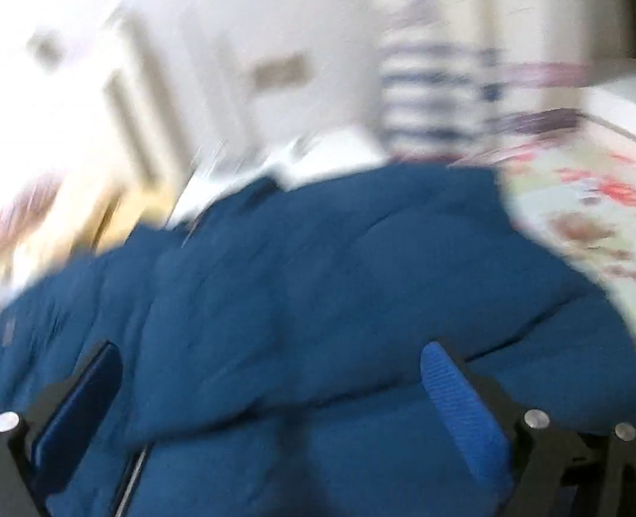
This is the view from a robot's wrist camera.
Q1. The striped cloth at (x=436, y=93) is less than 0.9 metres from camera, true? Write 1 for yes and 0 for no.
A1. 1

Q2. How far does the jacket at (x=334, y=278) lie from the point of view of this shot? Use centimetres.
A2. Roughly 23.6 centimetres.

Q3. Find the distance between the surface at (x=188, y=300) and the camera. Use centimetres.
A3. Roughly 25.6 centimetres.

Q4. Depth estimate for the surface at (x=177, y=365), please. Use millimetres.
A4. Roughly 206 millimetres.

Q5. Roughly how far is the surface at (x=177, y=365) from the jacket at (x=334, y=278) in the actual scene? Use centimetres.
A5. Roughly 11.2 centimetres.

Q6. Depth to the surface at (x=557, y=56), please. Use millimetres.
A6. Roughly 313 millimetres.

